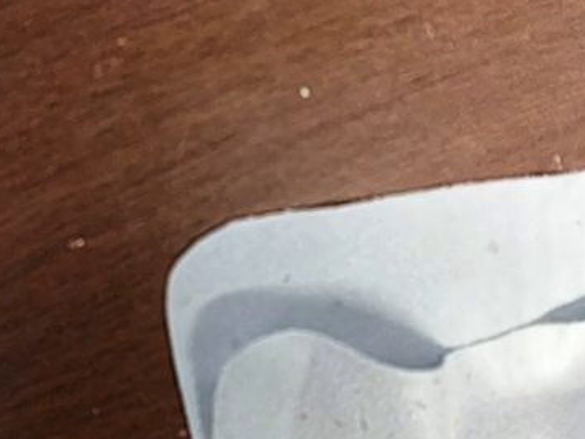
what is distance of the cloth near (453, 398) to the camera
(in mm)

Roughly 89 millimeters.

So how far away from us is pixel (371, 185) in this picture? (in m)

Close to 0.081 meters.

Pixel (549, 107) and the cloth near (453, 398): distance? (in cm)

5.3 centimeters or so.

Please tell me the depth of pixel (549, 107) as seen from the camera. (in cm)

Somewhere near 8.8 centimeters.

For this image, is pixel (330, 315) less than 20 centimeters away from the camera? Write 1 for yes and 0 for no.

1

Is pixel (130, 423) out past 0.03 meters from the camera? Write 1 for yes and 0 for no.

1

